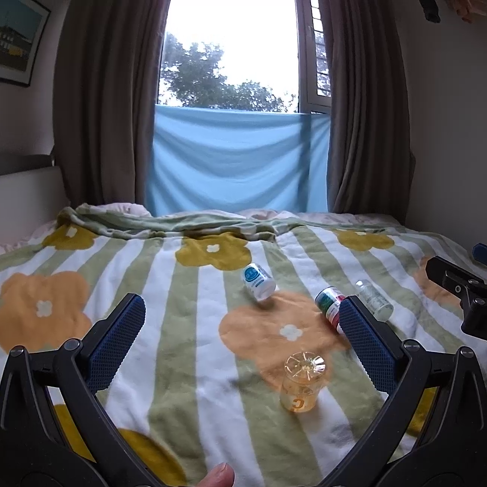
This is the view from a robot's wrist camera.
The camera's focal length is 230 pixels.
The white bottle located at (258, 282) is approximately 2.3 inches in width.
Comparing the white bottle located at (258, 282) with the flowered striped blanket located at (191, 395), the nearer to the camera is the flowered striped blanket.
